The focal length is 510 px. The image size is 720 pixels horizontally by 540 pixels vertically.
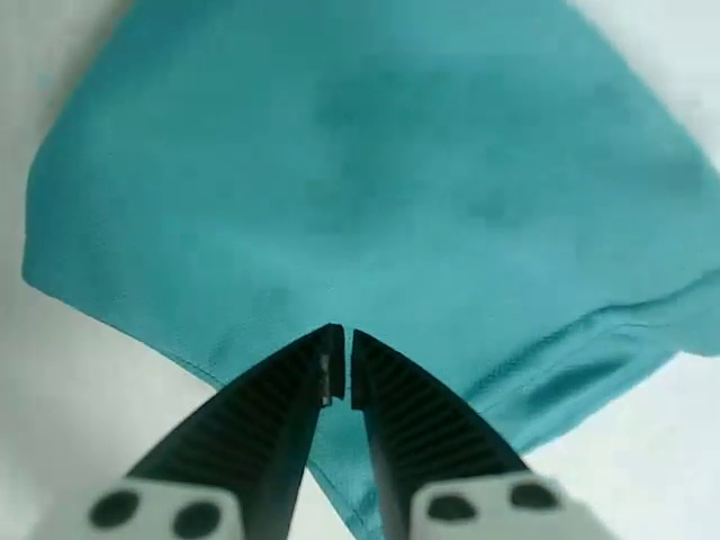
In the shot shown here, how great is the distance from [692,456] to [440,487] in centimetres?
17.1

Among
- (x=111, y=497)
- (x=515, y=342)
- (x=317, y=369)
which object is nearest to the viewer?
(x=111, y=497)

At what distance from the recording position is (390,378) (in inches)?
4.31

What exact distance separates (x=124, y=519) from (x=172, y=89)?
118 mm

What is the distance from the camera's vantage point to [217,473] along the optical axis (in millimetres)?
82

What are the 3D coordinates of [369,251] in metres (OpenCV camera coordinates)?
(-0.001, -0.006, 0.170)

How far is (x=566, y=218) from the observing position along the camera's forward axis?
16.5 centimetres

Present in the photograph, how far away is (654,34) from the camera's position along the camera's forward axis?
0.465ft

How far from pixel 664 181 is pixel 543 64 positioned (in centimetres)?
5.4

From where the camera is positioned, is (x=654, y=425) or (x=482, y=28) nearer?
(x=482, y=28)

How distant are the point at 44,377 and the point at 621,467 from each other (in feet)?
0.733

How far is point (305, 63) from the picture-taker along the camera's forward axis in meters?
0.146

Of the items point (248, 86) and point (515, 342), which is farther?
point (515, 342)

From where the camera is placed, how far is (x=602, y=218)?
0.541 ft

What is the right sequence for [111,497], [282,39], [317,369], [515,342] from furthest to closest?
[515,342], [282,39], [317,369], [111,497]

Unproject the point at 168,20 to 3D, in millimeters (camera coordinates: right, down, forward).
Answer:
(-56, -69, 140)

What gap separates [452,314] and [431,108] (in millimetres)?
70

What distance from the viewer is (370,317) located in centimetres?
17.8

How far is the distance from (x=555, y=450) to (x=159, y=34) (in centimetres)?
19.6

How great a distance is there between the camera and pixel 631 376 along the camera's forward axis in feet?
0.602

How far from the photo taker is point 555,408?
0.188 metres

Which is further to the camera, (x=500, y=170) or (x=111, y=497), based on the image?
(x=500, y=170)

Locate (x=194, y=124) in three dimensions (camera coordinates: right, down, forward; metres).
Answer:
(-0.052, -0.043, 0.150)
